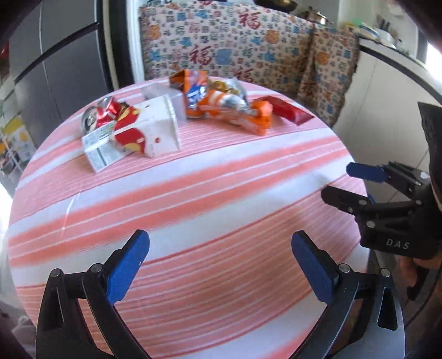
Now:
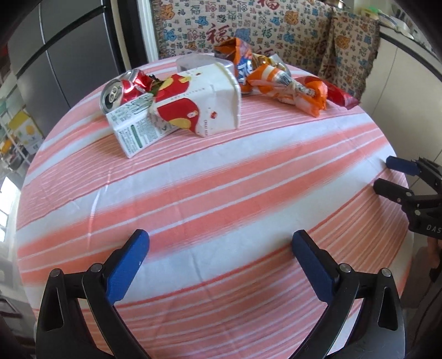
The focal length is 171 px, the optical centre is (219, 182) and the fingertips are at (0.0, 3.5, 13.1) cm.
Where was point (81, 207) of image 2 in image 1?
[60, 208]
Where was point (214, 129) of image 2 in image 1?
[159, 152]
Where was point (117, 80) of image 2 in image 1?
[94, 106]
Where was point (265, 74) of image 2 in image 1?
[211, 99]
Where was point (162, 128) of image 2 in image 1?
[121, 150]
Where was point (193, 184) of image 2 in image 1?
[137, 195]
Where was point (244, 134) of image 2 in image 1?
[184, 155]
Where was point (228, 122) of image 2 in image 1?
[171, 145]
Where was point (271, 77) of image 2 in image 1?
[216, 102]
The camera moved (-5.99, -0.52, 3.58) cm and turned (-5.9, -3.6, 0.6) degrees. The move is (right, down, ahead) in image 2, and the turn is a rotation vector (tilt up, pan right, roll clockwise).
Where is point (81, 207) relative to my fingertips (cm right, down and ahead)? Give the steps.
Match in image 1: (60, 208)
Lens distortion: too large to triangulate
Depth by eye ≈ 13.2 cm
Right of the camera ≈ -14.2 cm
Down from the camera ≈ 2.6 cm
From the fingertips = (right, down, depth) - fingertips = (-14.2, 2.6, 13.2) - (0.0, 3.5, 13.1) = (-14.2, -0.9, 0.1) cm
Between the fingers? no
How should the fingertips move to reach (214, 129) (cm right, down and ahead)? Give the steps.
Match in image 1: (159, 152)
Lens distortion: too large to triangulate
Depth by eye ≈ 17.6 cm
Right of the camera ≈ -0.6 cm
Down from the camera ≈ -5.6 cm
From the fingertips = (right, down, depth) - fingertips = (-0.6, -5.6, 17.6) - (0.0, 3.5, 13.1) = (-0.6, -9.1, 4.5) cm
Between the fingers? no
